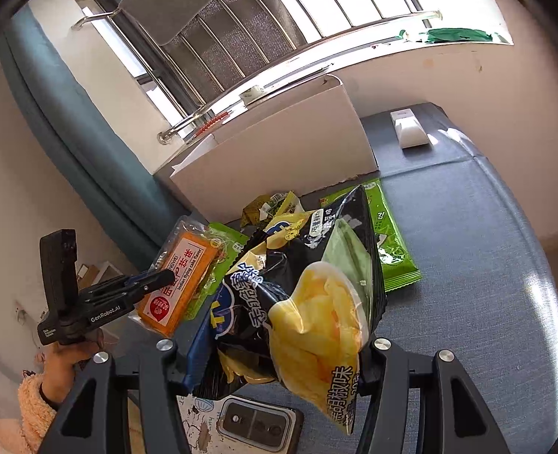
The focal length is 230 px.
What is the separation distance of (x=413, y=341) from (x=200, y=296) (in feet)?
0.737

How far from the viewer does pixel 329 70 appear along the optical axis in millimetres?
406

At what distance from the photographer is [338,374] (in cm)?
6.5

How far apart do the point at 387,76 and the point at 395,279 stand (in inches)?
16.77

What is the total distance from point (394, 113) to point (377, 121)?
1.75 inches

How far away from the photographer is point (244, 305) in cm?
8.2

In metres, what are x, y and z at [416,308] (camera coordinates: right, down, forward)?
(0.099, 0.056, 0.135)

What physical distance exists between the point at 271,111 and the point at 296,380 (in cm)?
45.7

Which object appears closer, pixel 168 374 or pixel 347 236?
pixel 168 374

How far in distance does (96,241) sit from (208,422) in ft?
3.523

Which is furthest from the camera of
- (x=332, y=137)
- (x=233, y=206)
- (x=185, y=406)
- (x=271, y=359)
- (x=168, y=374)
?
(x=233, y=206)

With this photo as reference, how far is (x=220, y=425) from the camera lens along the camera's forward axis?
0.123m

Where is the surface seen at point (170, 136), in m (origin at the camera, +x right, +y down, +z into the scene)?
(-0.471, -0.406, 0.874)

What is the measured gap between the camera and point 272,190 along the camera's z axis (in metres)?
0.320

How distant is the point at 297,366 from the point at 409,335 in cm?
10.0

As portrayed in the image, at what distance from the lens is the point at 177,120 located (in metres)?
0.962

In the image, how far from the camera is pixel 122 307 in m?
0.169

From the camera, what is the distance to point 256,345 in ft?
0.265

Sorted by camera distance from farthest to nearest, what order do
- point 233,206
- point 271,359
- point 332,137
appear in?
1. point 233,206
2. point 332,137
3. point 271,359

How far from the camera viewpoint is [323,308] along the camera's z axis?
0.070 meters

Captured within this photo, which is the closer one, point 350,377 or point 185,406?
point 350,377

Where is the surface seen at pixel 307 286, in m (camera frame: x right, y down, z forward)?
(0.010, 0.020, 0.076)

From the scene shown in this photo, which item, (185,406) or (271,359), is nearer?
(271,359)
